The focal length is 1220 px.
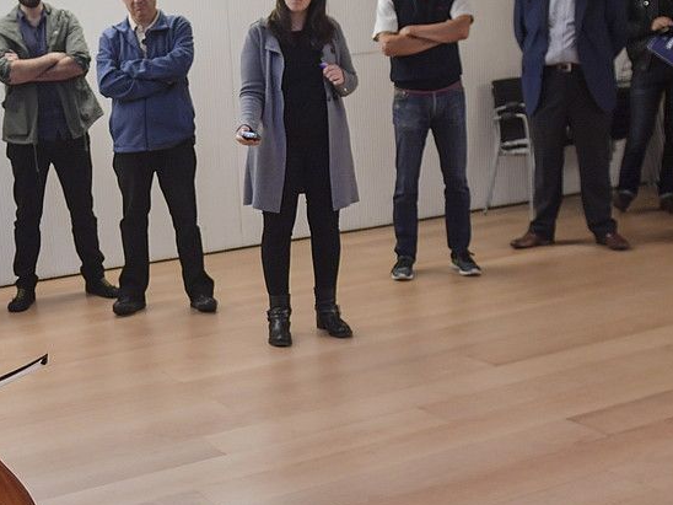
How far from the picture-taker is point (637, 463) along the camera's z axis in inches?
140

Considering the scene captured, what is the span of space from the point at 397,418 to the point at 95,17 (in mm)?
3569

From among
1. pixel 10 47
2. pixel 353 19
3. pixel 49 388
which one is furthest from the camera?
pixel 353 19

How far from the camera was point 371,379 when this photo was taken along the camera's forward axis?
14.7ft

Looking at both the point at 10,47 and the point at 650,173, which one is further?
the point at 650,173

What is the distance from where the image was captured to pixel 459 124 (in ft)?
19.8

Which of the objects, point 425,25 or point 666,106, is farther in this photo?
point 666,106

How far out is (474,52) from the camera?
8149 millimetres

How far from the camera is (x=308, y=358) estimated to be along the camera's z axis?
15.8 ft

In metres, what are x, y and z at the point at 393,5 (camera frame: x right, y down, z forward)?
(0.27, -1.17, 5.90)

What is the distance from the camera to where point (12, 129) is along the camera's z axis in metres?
5.89

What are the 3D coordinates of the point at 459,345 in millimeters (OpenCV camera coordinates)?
(486, 371, 4881)

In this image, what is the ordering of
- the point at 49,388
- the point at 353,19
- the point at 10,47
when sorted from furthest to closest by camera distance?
the point at 353,19 > the point at 10,47 > the point at 49,388

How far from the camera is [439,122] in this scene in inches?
238

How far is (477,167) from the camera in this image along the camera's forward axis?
832 cm

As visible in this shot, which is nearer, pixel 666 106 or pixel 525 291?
pixel 525 291

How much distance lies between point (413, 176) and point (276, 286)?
1256mm

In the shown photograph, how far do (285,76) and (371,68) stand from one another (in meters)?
2.95

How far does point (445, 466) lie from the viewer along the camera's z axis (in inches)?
141

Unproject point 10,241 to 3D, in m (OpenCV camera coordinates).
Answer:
(-1.80, -0.06, 6.64)

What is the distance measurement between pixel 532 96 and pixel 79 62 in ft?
7.97

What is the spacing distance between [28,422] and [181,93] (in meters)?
2.07

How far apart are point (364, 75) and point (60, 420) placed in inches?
162
